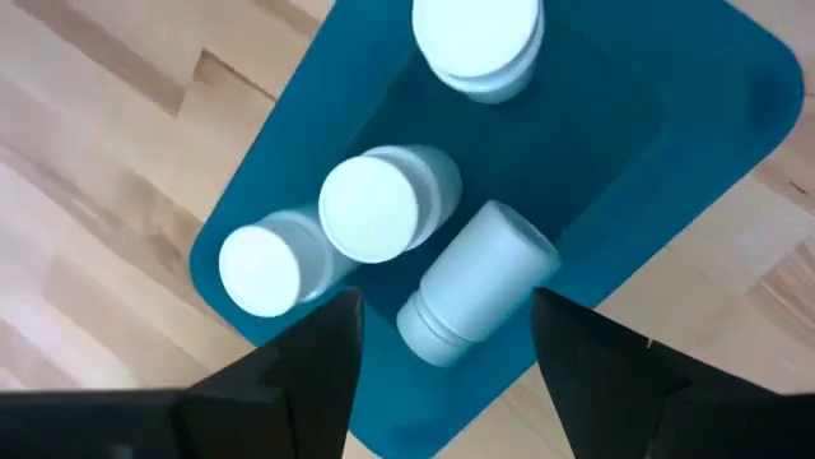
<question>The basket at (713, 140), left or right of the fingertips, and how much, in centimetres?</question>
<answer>right: 12.0 centimetres</answer>
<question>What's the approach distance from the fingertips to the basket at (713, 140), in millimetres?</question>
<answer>82 millimetres</answer>
